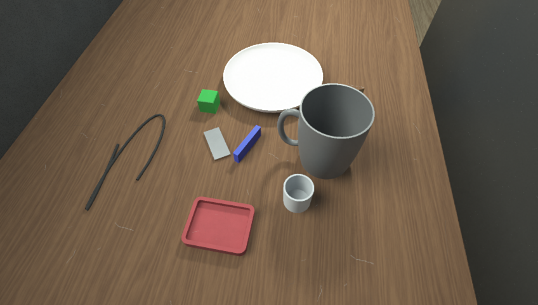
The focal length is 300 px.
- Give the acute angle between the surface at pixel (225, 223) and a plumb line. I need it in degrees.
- 90 degrees
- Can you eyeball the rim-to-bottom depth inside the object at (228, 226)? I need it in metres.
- 0.008 metres
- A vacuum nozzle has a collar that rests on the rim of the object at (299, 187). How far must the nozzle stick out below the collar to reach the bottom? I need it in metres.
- 0.040 metres
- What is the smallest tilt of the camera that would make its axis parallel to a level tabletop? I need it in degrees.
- 55 degrees
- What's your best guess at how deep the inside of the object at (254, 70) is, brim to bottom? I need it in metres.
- 0.019 metres
